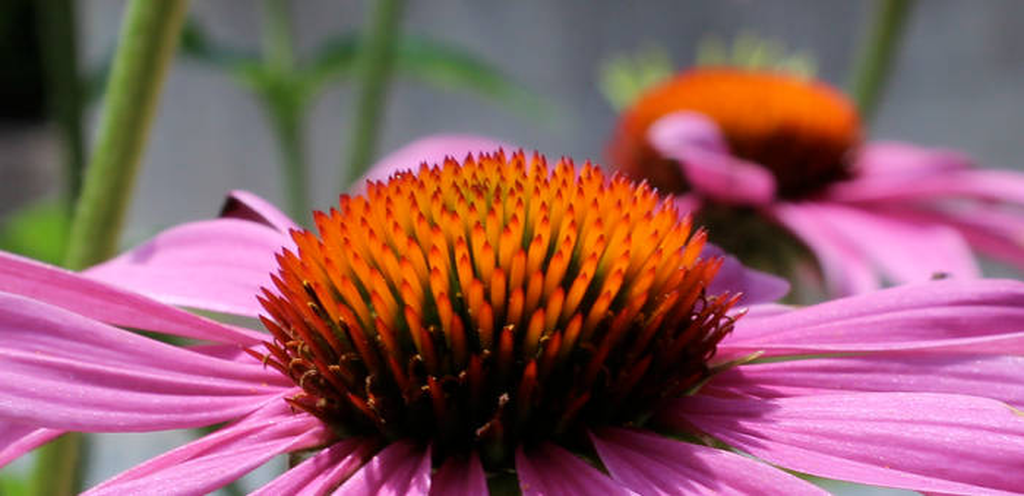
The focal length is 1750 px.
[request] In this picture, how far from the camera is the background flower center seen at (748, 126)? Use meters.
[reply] Its depth is about 0.220 m.
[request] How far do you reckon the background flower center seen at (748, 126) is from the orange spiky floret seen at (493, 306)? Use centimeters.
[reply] About 10.1 cm.
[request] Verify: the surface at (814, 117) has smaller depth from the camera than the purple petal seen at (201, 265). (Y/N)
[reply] N
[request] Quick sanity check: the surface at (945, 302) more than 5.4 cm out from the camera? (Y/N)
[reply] Y
